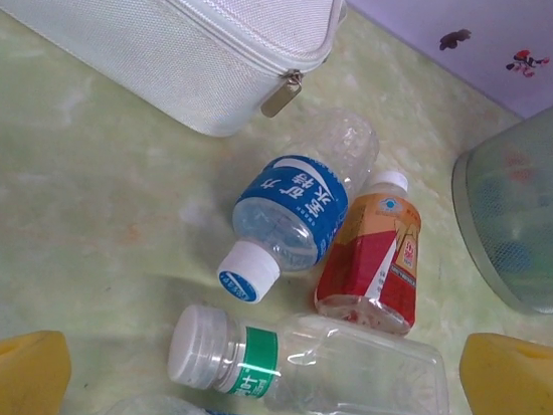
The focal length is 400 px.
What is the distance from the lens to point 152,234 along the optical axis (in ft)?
0.76

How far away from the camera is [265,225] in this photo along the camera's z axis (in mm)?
229

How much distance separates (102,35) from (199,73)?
59 millimetres

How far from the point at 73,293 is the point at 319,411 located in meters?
0.14

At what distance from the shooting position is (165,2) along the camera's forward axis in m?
0.19

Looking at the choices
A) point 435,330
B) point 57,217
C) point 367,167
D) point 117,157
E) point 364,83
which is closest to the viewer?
point 57,217

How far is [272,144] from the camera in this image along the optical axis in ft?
1.04

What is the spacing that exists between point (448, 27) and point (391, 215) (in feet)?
1.29

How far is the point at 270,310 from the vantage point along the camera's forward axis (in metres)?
0.26

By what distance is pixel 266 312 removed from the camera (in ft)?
0.86

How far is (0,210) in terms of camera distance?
19.0 cm

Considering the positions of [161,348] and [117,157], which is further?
[117,157]

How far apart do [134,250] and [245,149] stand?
0.386 feet

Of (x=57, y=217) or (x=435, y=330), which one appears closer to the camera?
(x=57, y=217)

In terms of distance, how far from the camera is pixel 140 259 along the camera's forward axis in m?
0.22

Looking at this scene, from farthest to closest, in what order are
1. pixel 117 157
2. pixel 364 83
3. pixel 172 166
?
pixel 364 83
pixel 172 166
pixel 117 157

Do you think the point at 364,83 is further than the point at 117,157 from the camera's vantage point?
Yes

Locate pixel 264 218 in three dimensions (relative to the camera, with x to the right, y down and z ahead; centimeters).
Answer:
(-0.7, 0.6, 22.9)

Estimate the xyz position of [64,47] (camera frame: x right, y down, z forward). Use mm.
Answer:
(-129, -98, 233)

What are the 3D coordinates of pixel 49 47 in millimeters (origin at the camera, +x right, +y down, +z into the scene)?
(-139, -98, 233)

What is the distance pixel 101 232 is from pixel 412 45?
51.4 cm

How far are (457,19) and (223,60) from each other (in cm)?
45.2

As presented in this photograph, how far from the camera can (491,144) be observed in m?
0.46
